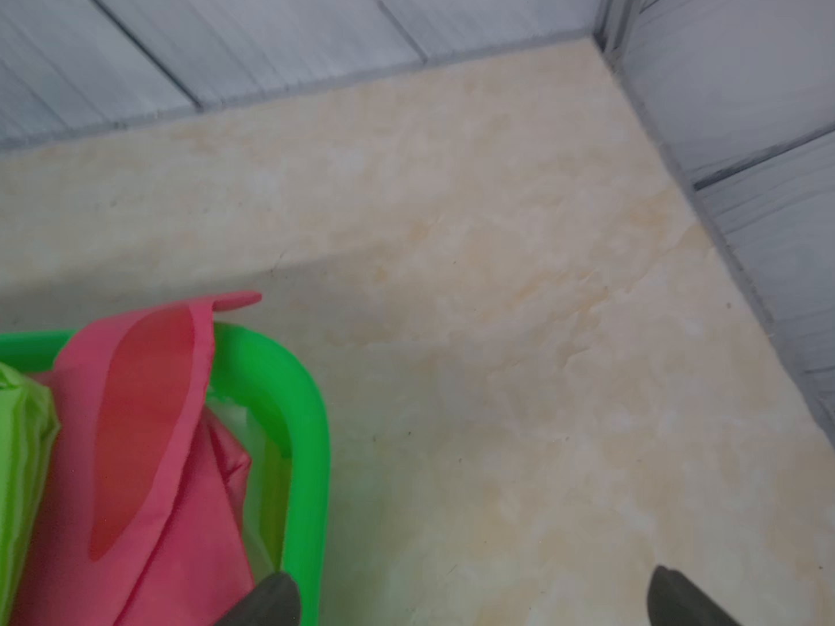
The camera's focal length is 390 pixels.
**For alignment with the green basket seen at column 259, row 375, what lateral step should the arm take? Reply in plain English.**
For the fingers to line up with the green basket seen at column 259, row 375, the hand should shift 3.8 in to the left.

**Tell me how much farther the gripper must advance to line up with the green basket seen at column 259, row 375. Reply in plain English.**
In the gripper's forward direction, the gap from the tips to the green basket seen at column 259, row 375 measures 3.3 in.

